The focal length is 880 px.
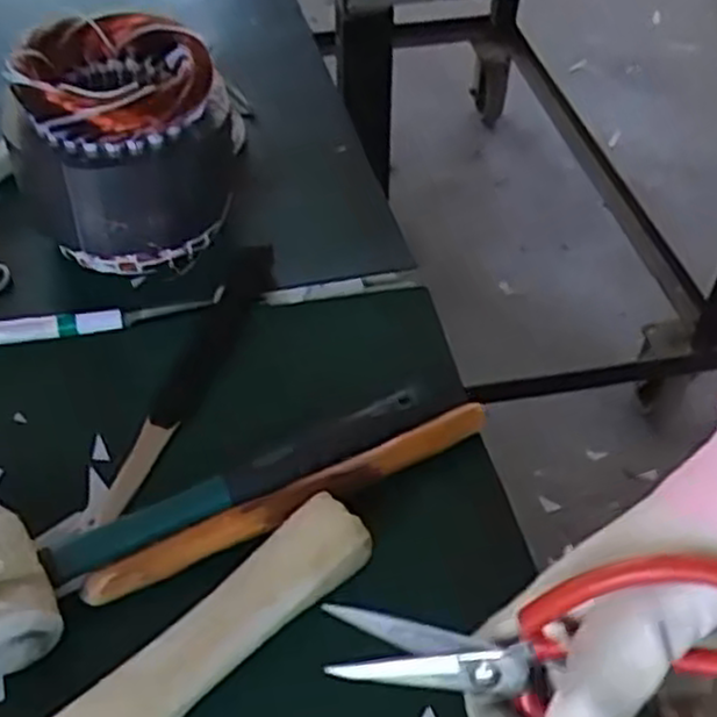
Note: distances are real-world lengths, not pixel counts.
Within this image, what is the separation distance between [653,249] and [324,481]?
1458mm

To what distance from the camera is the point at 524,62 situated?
1879 mm

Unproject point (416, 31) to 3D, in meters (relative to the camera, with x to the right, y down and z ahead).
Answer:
(0.116, -0.655, 1.776)

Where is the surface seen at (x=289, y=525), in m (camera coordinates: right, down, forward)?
(-0.036, 0.088, 0.460)

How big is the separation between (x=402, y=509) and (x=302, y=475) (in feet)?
0.201

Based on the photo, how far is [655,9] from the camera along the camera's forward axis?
2.139 meters

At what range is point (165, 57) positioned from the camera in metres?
0.582

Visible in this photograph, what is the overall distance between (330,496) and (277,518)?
0.102 feet

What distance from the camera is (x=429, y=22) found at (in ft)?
5.816

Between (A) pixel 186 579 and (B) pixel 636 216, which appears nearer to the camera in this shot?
(A) pixel 186 579

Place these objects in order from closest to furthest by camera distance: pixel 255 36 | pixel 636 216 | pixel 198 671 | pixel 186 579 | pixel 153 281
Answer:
1. pixel 198 671
2. pixel 186 579
3. pixel 153 281
4. pixel 255 36
5. pixel 636 216

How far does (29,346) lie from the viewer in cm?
55.2

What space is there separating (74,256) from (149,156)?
10.1cm

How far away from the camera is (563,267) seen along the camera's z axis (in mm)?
1732

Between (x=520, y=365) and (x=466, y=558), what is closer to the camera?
(x=466, y=558)

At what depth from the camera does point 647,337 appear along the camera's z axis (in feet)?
4.630

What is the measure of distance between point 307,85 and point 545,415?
75.5 cm

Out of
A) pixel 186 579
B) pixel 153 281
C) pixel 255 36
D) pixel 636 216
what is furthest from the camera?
pixel 636 216

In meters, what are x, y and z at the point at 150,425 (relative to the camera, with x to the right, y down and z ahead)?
(-0.125, 0.041, 0.524)

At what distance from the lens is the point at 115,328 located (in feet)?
1.901

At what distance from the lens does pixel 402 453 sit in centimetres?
50.7

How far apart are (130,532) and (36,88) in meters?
0.264

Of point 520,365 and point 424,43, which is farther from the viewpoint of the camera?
point 424,43
